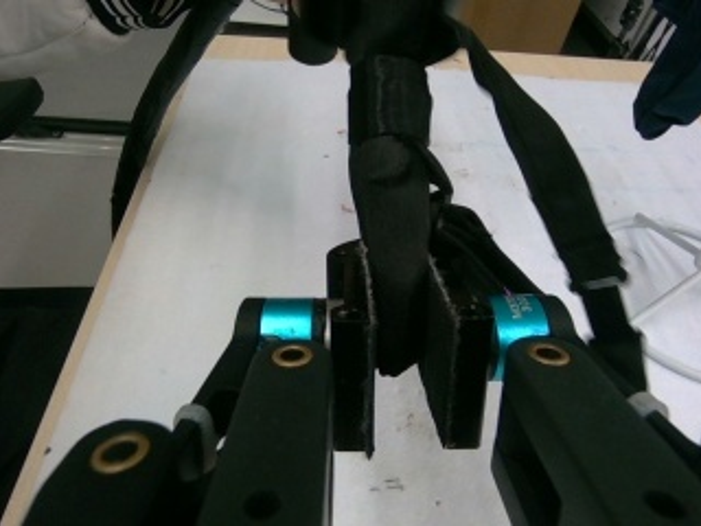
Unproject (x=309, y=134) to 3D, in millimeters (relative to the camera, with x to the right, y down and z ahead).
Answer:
(-35, -109, 406)

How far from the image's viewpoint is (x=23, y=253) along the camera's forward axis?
44.21 inches

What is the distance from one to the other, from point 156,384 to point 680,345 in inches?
11.98

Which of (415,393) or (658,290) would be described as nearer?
(415,393)

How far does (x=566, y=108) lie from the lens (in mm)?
477

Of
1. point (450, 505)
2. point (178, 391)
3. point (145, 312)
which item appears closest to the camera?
point (450, 505)

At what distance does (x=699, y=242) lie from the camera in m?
0.360

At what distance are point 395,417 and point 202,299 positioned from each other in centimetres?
13.1

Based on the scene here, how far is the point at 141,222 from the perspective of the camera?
12.59 inches

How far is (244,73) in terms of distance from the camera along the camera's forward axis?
1.535 feet

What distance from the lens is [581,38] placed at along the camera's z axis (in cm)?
198.5

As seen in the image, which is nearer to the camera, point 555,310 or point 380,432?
point 555,310

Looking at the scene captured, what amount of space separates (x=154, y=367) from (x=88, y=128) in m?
1.494

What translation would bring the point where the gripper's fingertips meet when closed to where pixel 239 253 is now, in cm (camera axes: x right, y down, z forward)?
(-7.9, -1.3, 19.7)

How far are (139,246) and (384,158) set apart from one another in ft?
0.877

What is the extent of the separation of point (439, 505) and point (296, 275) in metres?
0.152

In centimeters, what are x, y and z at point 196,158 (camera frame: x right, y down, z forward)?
(-12.2, -8.2, 37.2)

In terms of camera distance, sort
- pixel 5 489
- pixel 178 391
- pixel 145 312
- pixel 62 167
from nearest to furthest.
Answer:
pixel 178 391
pixel 145 312
pixel 5 489
pixel 62 167

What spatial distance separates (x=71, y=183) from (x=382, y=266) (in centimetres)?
146.7

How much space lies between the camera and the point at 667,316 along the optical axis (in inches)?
12.02

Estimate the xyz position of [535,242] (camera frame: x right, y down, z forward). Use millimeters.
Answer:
(131, -15, 341)

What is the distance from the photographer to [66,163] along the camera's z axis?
1.361 meters

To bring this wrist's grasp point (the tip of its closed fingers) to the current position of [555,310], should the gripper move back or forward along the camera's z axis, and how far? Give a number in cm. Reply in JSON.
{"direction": "back", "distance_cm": 3.1}

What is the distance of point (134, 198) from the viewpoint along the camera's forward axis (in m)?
0.336

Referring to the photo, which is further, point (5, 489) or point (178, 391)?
point (5, 489)

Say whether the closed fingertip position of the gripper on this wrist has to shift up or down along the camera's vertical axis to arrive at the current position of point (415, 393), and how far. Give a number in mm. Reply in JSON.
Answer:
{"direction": "down", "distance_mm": 63}

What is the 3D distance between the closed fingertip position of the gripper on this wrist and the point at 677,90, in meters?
0.203
